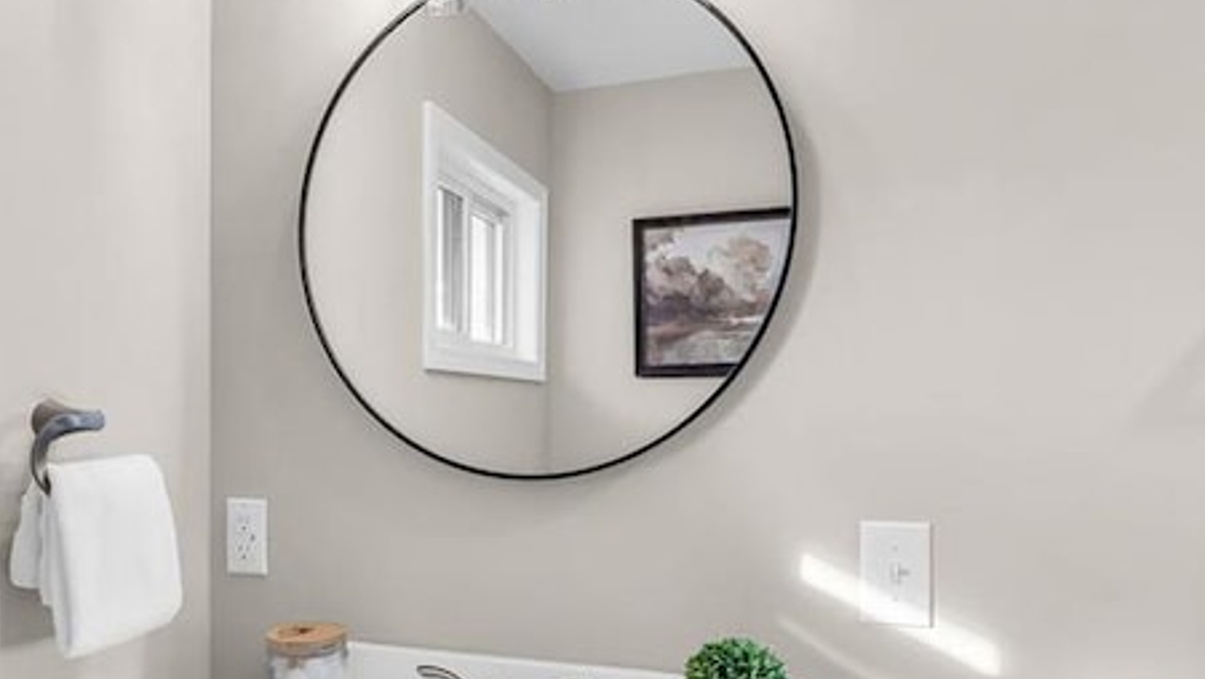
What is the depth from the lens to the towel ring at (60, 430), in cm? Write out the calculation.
Opposite edges: (32, 481), (103, 411)
True size across the view ≈ 12.2 cm
Size in the image = sqrt((103 - 32)^2 + (481 - 411)^2) = 100 px
Focal length ≈ 1140 px
Depth = focal length * true size / size in the image = 1140 * 12.2 / 100 = 139.1 cm
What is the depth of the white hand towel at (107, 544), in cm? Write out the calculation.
Opposite edges: (90, 455), (90, 657)
True size across the view ≈ 24.1 cm
Size in the image = 657 - 455 = 202 px
Depth = focal length * true size / size in the image = 1140 * 24.1 / 202 = 136.0 cm
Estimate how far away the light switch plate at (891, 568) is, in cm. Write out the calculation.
Opposite edges: (898, 521), (898, 622)
True size across the view ≈ 12.3 cm
Size in the image = 622 - 521 = 101 px
Depth = focal length * true size / size in the image = 1140 * 12.3 / 101 = 138.8 cm
